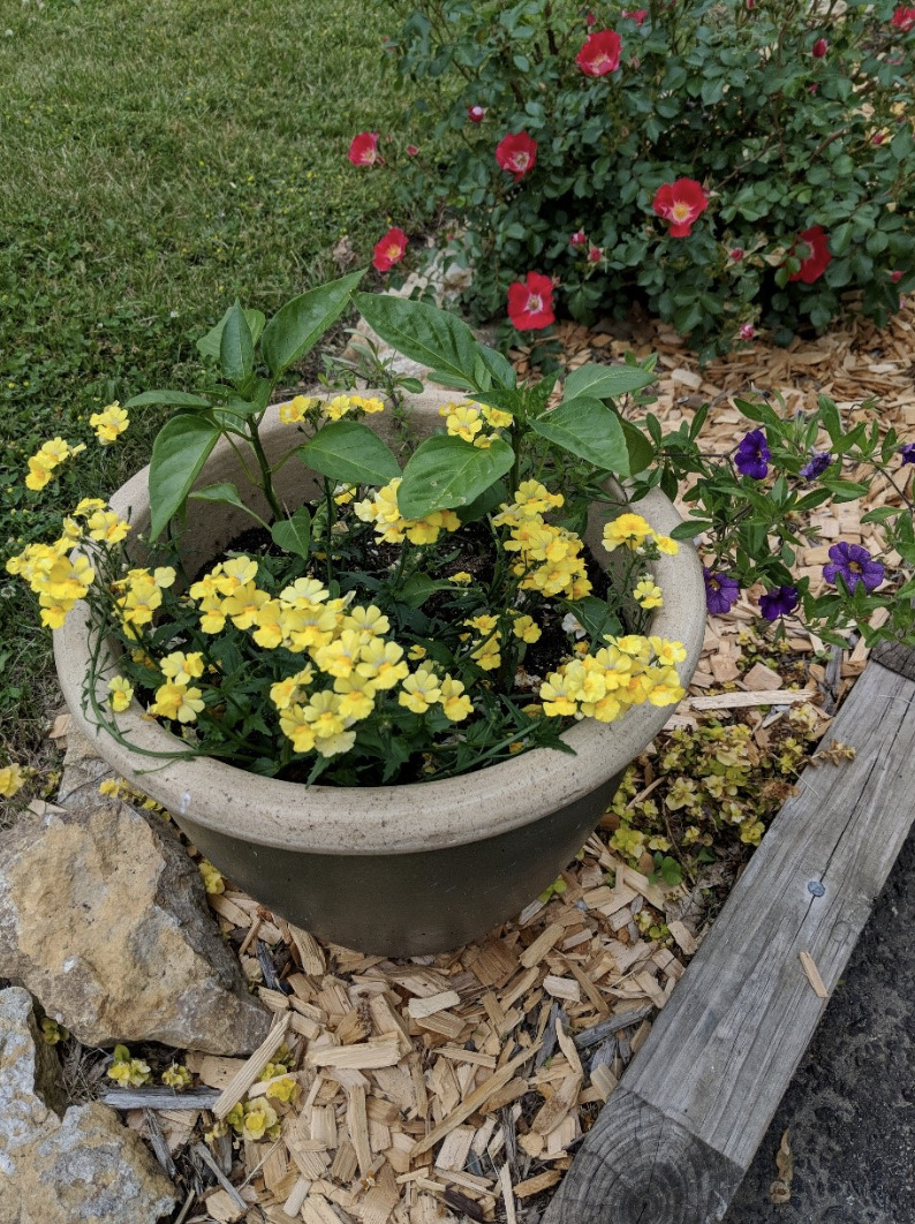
Along the camera's viewing axis, the pot rim is 731 mm out.
Along the camera's viewing axis, the beige planter pot @ column 386, row 832 is 724 mm out.
Along the camera's viewing axis, the green leaf @ column 425, row 335 is 814 mm out.
Along the camera's viewing axis, pixel column 179, row 923 is 986 mm out.
Along the camera's viewing axis, pixel column 322, row 727 is 682 mm out.
